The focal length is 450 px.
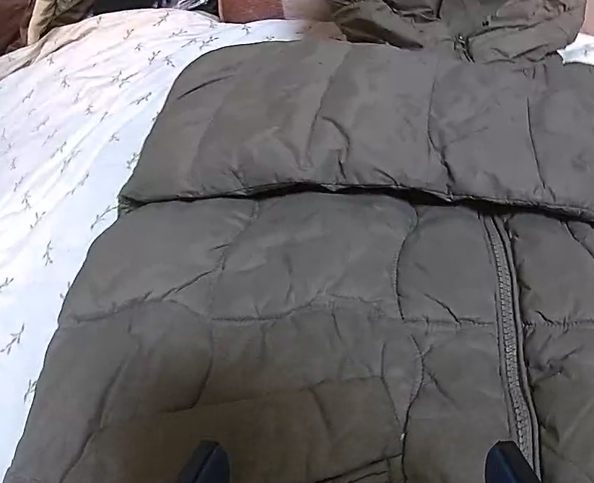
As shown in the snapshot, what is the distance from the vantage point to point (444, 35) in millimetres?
386

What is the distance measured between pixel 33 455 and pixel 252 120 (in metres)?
0.233

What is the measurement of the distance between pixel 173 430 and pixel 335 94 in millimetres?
224

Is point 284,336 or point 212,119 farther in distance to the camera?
point 212,119

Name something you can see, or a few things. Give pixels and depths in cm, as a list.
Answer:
- jacket (434, 354): 18.7 cm

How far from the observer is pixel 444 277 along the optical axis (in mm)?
217

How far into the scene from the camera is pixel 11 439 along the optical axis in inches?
8.40

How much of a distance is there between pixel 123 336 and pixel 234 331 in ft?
0.203

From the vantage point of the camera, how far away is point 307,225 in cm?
25.1

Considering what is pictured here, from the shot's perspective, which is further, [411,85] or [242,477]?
[411,85]

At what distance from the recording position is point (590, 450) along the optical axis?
140 mm

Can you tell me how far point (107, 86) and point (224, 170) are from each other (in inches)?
12.34

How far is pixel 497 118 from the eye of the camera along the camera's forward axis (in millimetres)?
273

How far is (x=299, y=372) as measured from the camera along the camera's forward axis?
189 millimetres

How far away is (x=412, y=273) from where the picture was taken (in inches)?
8.72

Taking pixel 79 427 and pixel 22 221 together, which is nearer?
pixel 79 427

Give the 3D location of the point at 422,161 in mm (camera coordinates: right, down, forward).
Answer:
(71, -48, 248)

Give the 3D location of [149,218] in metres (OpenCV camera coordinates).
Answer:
(-0.094, -0.017, 0.273)
